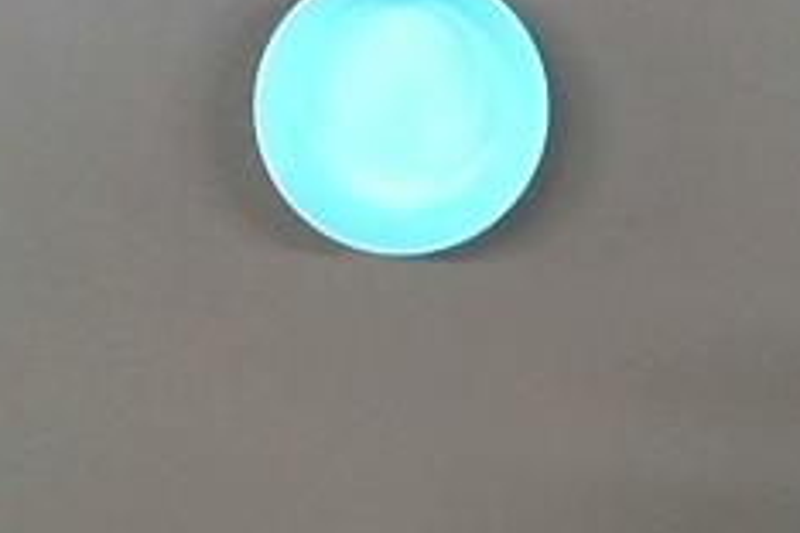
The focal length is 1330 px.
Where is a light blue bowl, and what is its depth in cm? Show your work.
Pixel: (401, 93)
Endpoints: (254, 109), (548, 109)
Span in the image = 548 - 254 = 294 px
Physical span ≈ 12.3 cm
Distance = focal length * physical span / span in the image = 1330 * 12.3 / 294 = 55.6 cm
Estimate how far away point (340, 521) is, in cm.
59.9
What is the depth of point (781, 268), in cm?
58.6
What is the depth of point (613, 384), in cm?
59.2
